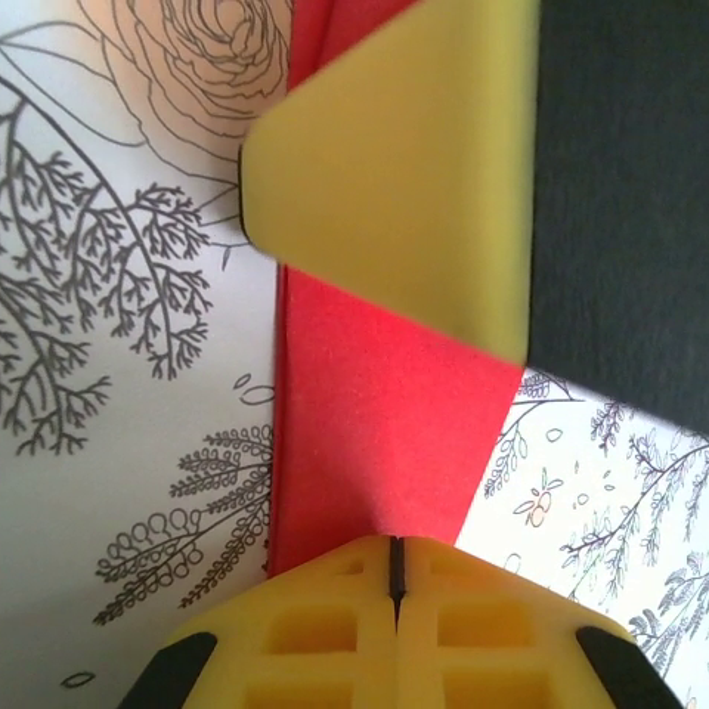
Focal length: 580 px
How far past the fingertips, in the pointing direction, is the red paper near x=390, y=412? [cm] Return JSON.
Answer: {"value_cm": 1.1}
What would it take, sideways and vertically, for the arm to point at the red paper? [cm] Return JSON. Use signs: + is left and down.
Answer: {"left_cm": 0.1, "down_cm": -2.2}
